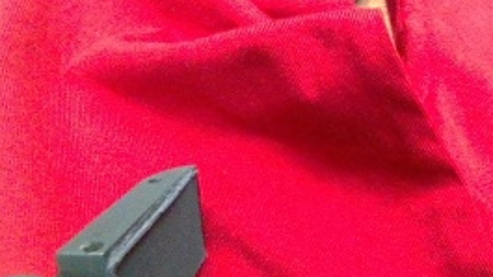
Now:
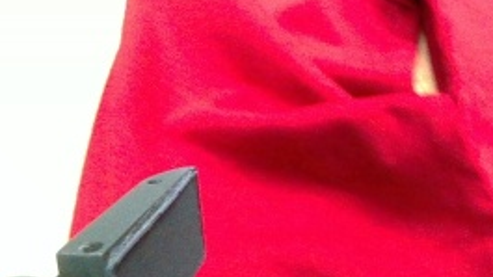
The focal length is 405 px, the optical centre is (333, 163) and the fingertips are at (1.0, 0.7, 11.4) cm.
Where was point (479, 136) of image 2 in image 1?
[435, 74]
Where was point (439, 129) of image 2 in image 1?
[369, 51]
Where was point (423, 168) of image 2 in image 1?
[351, 101]
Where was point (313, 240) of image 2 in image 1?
[232, 198]
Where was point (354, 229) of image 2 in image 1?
[278, 183]
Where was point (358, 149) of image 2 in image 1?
[274, 81]
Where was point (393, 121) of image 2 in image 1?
[314, 44]
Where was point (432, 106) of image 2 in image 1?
[360, 24]
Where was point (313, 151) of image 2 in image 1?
[224, 85]
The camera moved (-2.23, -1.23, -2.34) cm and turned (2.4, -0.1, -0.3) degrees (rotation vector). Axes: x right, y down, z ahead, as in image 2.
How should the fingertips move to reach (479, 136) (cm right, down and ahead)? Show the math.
Match in image 1: (435, 74)
Lens distortion: small
Without the rotation = (435, 74) rotated by (-2.4, 0.1, 0.3) degrees = (435, 92)
Parallax in x = 435 - 479 = -44 px
Pixels from centre = 435 - 333 = 102 px
Depth = (focal length × move right - pixels from centre × move ahead) / parallax = (405 × (-2.23) - 102 × (-2.34)) / (-44) = (-903.15 - (-238.68)) / (-44) = -664.47 / (-44) = 15.1 cm
Right of the camera = (x - centre x) × depth / focal length = (479 - 333) × 15.1 / 405 = 5.4 cm
Down from the camera = (y - centre y) × depth / focal length = (136 - 163) × 15.1 / 405 = -1.0 cm
Offset = (right, down, depth) - fingertips = (5.4, -1.0, 15.1) - (1.0, 0.7, 11.4) = (4.4, -1.7, 3.7) cm
Between the fingers? no
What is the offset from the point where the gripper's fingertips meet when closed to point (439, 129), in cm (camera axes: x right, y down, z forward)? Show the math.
Match in image 1: (369, 51)
Lens distortion: small
Without the rotation = (369, 51) rotated by (-2.4, 0.1, 0.3) degrees = (370, 69)
Parallax in x = 370 - 439 = -69 px
Pixels from centre = 370 - 333 = 37 px
Depth = (focal length × move right - pixels from centre × move ahead) / parallax = (405 × (-2.23) - 37 × (-2.34)) / (-69) = (-903.15 - (-86.58)) / (-69) = -816.57 / (-69) = 11.8 cm
Right of the camera = (x - centre x) × depth / focal length = (439 - 333) × 11.8 / 405 = 3.1 cm
Down from the camera = (y - centre y) × depth / focal length = (129 - 163) × 11.8 / 405 = -1.0 cm
Offset = (right, down, depth) - fingertips = (3.1, -1.0, 11.8) - (1.0, 0.7, 11.4) = (2.1, -1.7, 0.4) cm
Between the fingers? maybe
